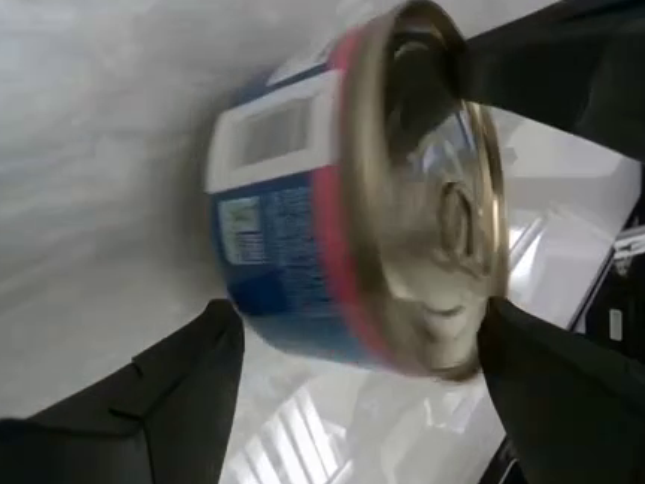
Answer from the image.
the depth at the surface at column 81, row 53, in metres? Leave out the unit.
0.097
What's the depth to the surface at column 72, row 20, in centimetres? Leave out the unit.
9.5
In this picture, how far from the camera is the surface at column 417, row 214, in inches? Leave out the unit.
4.1
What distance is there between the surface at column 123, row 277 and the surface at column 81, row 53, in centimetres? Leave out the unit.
4.8
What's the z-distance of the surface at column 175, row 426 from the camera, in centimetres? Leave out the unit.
6.8
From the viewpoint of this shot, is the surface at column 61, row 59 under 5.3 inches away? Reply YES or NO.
YES
